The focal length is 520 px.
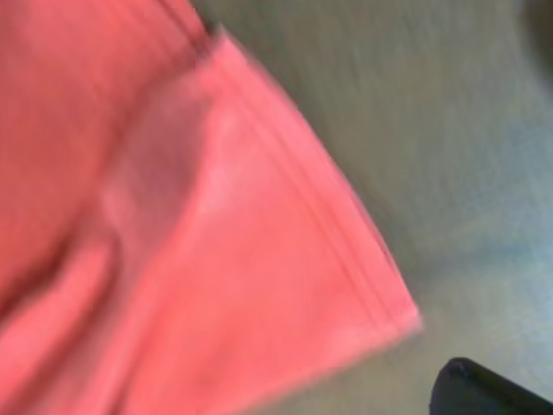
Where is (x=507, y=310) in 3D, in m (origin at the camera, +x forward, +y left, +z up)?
(0.204, -0.082, -0.037)

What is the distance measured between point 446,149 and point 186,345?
0.12 metres

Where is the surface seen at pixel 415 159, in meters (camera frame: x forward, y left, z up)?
(0.200, -0.050, 0.018)

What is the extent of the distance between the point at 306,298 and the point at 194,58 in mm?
104

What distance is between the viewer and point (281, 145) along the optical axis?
0.665 feet

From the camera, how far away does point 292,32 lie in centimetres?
19.9

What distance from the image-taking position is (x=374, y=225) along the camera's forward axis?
20.6 cm

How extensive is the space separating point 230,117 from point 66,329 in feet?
0.38

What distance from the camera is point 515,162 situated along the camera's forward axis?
0.642ft

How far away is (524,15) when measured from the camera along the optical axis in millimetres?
187

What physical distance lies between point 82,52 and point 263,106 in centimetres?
8.1

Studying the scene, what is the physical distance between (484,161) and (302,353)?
98 mm

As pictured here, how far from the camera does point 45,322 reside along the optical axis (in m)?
0.22

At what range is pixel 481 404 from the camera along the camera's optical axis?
0.287 feet

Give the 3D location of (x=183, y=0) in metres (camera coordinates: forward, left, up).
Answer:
(0.201, 0.037, 0.082)

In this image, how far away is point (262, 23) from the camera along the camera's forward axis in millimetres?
200

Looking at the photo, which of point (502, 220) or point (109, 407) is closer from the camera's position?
point (502, 220)

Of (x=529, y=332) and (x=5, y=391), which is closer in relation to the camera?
(x=529, y=332)

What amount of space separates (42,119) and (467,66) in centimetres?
16.9

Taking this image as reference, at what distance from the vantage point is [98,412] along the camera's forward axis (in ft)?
0.73
